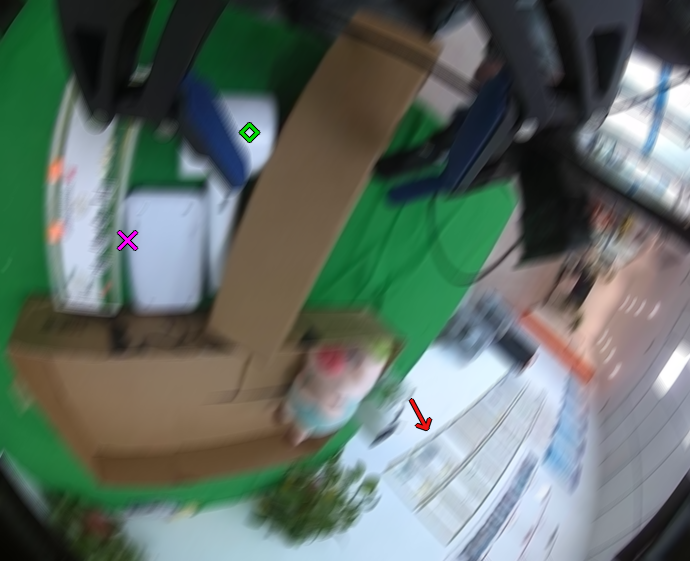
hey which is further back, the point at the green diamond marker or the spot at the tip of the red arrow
the spot at the tip of the red arrow
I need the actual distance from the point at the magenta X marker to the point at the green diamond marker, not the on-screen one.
12.2 centimeters
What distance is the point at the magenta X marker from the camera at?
15.8 centimeters
